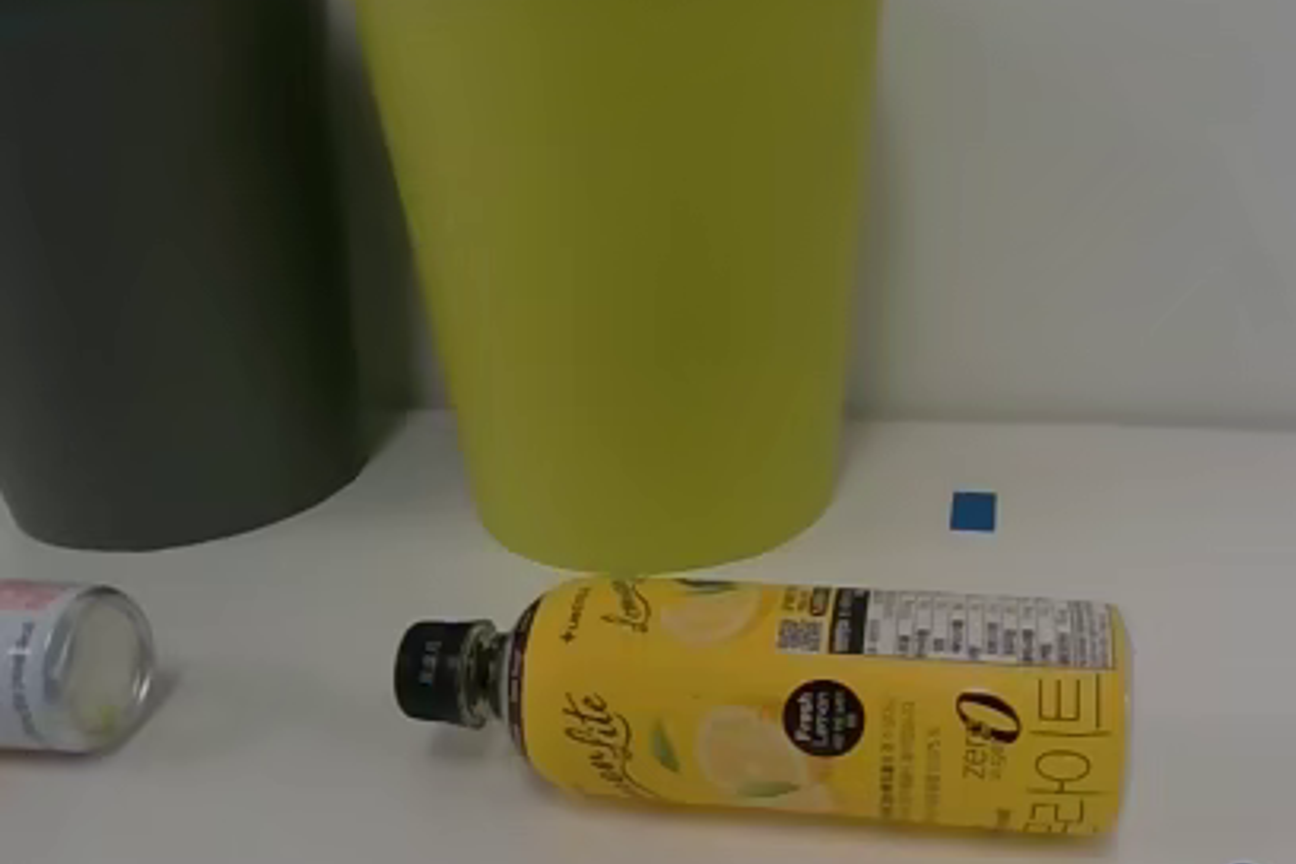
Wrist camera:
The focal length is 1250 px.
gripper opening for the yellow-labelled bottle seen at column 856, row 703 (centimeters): 6.1
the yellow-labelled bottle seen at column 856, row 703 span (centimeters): 20.2
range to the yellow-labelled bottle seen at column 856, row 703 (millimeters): 322
